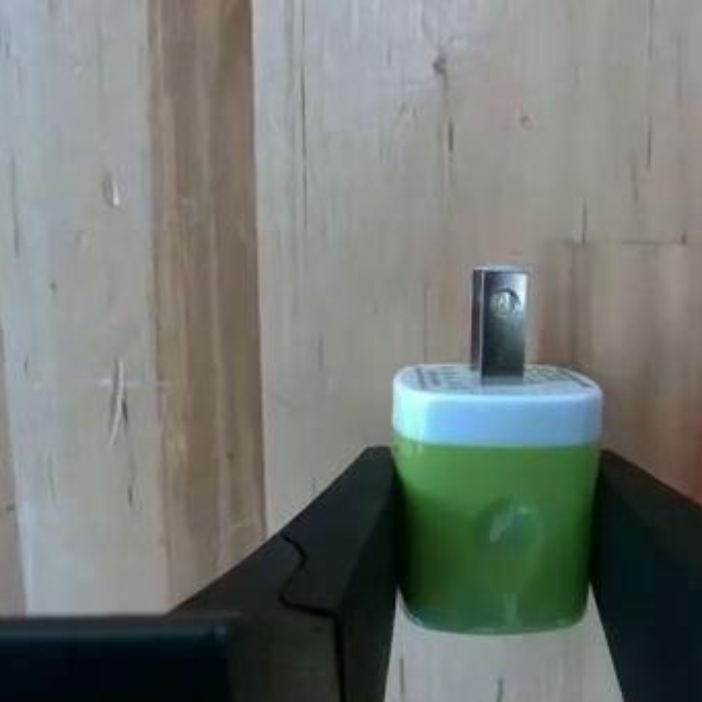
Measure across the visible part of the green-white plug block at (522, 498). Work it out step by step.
Actual span ≈ 2.5 cm
Opposite edges: (404, 498), (593, 498)
Span in the image = 593 − 404 = 189 px
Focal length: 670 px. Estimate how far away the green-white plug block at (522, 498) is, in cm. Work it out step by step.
Distance = focal length × actual span ÷ span in the image = 670 × 2.5 ÷ 189 = 8.9 cm
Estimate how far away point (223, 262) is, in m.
0.110
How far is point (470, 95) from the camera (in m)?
0.108
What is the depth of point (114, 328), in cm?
11.0
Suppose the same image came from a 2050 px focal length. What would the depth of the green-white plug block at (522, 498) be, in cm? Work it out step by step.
Distance = focal length × actual span ÷ span in the image = 2050 × 2.5 ÷ 189 = 27.1 cm
